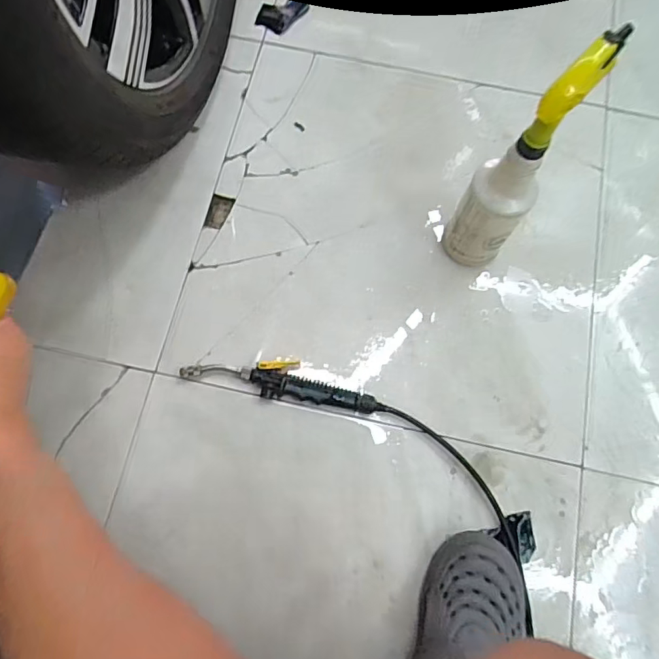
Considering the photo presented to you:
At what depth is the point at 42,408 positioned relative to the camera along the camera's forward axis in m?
0.67

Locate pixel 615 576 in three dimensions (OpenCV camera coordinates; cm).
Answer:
(36.8, 31.7, 64.3)

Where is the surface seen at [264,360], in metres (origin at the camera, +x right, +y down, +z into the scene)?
(-0.090, 0.043, 0.695)

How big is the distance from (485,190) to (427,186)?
203 mm

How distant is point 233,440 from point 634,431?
55.1 cm

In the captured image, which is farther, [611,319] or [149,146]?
[611,319]

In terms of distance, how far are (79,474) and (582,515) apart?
2.193ft

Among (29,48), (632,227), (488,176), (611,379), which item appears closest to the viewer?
(29,48)

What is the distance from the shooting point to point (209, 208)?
2.571 feet

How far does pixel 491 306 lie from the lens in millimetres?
748

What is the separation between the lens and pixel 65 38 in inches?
18.10

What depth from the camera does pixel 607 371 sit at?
0.72m

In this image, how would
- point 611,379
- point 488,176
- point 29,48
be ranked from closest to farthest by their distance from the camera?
point 29,48
point 488,176
point 611,379

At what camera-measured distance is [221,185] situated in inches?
31.24

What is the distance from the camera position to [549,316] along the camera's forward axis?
29.46 inches

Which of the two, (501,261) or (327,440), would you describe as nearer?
(327,440)

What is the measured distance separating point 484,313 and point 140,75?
557 mm

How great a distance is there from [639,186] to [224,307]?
791 millimetres

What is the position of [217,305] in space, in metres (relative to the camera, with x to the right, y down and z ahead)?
(-0.165, -0.035, 0.734)

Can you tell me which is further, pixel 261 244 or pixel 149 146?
pixel 261 244

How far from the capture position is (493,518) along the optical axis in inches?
25.52

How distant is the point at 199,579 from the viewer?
2.056ft

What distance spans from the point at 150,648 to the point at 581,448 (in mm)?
623
